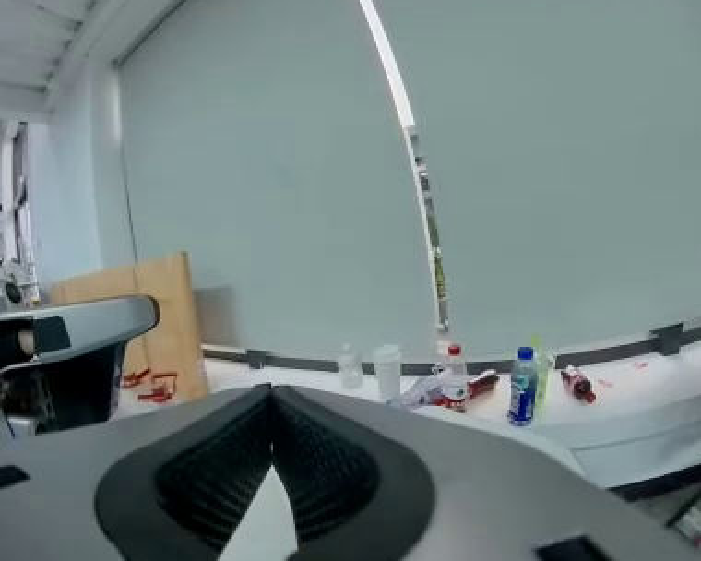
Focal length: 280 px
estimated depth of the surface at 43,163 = 1.59 m
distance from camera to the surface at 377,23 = 0.82 m
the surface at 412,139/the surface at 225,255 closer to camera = The surface at 412,139
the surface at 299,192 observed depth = 1.05 m
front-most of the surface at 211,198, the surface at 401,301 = The surface at 401,301
